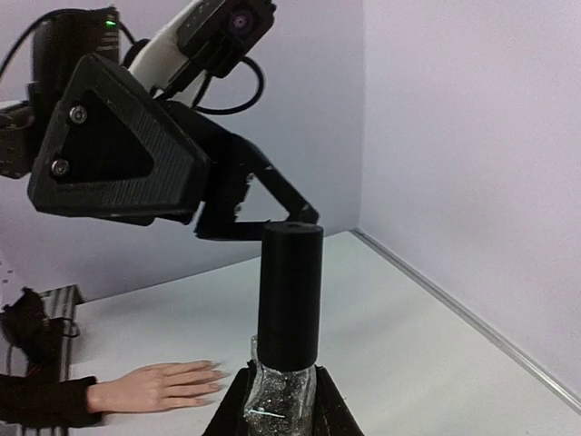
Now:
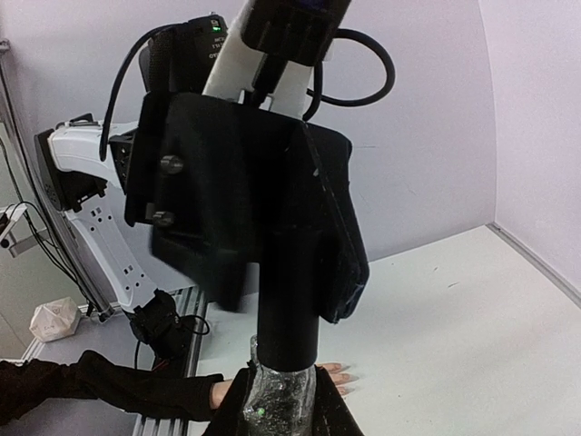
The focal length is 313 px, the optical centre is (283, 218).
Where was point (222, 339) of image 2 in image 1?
[92, 341]
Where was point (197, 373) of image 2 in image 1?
[70, 377]
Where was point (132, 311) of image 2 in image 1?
[2, 310]
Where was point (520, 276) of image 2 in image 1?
[383, 276]
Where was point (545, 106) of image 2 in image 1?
[412, 123]
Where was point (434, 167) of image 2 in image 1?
[300, 173]
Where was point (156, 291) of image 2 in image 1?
[25, 288]
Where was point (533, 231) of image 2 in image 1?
[395, 235]
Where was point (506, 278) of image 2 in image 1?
[369, 277]
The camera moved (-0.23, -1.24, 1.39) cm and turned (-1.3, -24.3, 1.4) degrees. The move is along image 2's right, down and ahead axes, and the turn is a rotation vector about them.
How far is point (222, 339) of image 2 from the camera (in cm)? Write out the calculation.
Same point in image 1: (92, 341)
Lens distortion: too large to triangulate
Depth by eye ≈ 57.9 cm
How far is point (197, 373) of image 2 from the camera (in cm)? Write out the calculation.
Same point in image 1: (70, 377)
Lens distortion: too large to triangulate
Depth by eye ≈ 50.9 cm
